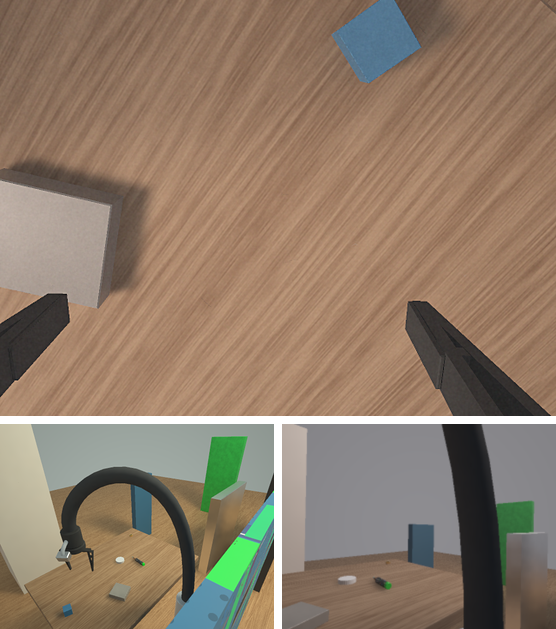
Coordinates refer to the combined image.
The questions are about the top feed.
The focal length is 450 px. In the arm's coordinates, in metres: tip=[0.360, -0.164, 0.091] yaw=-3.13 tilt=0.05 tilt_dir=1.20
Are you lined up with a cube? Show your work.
Cube: pixel (376, 40)
Spot straight below the gripper: (267, 169)
Offset right in the picture ~ 0.056 m
Offset up in the picture ~ 0.074 m
Picture right, in the arm's axes = (cos(yaw), sin(yaw)) = (cos(-3.13), sin(-3.13)) = (-1.000, -0.012)
Picture up, in the arm's axes = (-sin(yaw), cos(yaw)) = (0.012, -1.000)
Move = offset right * picture right + offset up * picture up = 0.056 * (-1.000, -0.012) + 0.074 * (0.012, -1.000) = (-0.055, -0.075) m
New position = tip + move = (0.360, -0.164) + (-0.055, -0.075) = (0.305, -0.239) m
Length of the move = sqrt((-0.055)**2 + (-0.075)**2) = 0.093 m
Lined up (within 0.02 m)? 0.093 >= 0.02, so no
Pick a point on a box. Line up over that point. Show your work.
Box: pixel (57, 237)
Spot straight below the gripper: (267, 169)
Offset right in the picture ~ -0.125 m
Offset up in the picture ~ -0.042 m
Picture right, in the arm's axes = (cos(yaw), sin(yaw)) = (cos(-3.13), sin(-3.13)) = (-1.000, -0.012)
Picture up, in the arm's axes = (-sin(yaw), cos(yaw)) = (0.012, -1.000)
Move = offset right * picture right + offset up * picture up = -0.125 * (-1.000, -0.012) + (-0.042) * (0.012, -1.000) = (0.124, 0.044) m
New position = tip + move = (0.360, -0.164) + (0.124, 0.044) = (0.484, -0.120) m
Length of the move = sqrt(0.124**2 + 0.044**2) = 0.132 m
Already lined up (within 0.02 m)? 0.132 >= 0.02, so no
